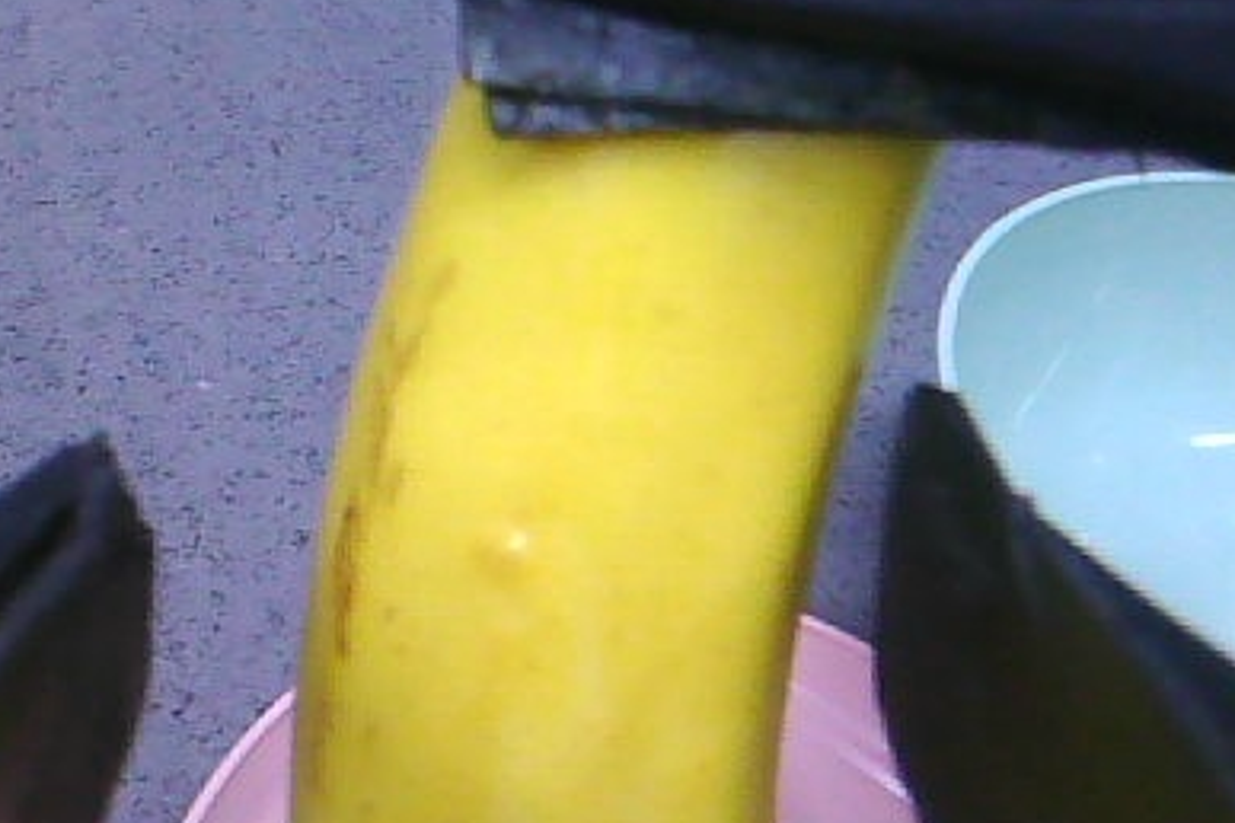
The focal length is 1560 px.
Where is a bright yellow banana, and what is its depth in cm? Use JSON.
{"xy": [627, 323], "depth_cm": 10.0}
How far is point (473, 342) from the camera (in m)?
0.10
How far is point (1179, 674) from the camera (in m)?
0.09
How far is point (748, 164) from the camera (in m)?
0.10
